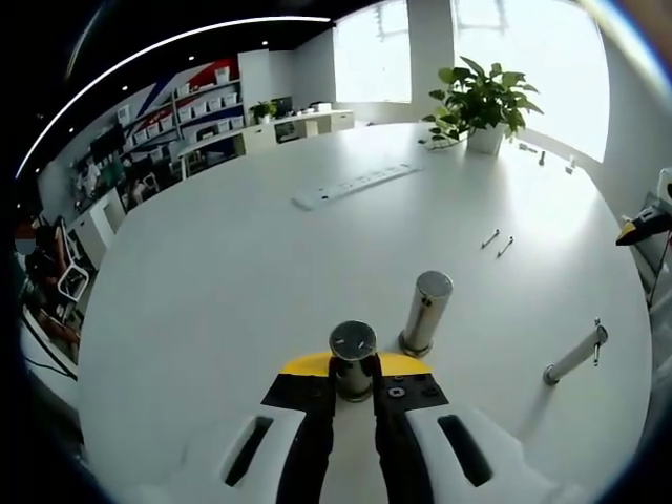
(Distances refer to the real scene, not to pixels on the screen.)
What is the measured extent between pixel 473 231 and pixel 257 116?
3.297m

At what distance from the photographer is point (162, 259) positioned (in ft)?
0.791

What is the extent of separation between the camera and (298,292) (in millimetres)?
192

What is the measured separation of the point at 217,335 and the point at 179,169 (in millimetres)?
4477

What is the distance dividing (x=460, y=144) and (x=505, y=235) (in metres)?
0.646

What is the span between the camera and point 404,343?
5.61 inches

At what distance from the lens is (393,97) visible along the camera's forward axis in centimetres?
258.2

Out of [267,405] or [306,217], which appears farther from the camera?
[306,217]

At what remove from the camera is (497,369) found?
0.120m

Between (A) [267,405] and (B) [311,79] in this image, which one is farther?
(B) [311,79]

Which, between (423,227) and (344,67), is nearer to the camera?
(423,227)

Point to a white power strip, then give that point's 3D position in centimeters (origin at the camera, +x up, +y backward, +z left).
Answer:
[356,184], at (12.6, -37.2, -1.2)

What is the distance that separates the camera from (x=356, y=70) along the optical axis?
8.975 ft

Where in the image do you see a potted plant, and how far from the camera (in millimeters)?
[482,103], 486 millimeters

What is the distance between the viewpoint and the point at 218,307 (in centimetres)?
17.9

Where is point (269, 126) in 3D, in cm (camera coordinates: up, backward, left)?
(160.3, -226.6, 98.9)

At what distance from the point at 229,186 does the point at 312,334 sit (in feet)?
1.415

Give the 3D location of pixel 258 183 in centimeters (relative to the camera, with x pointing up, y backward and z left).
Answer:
(15.6, -42.5, 19.3)

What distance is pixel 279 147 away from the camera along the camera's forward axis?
72.5 centimetres
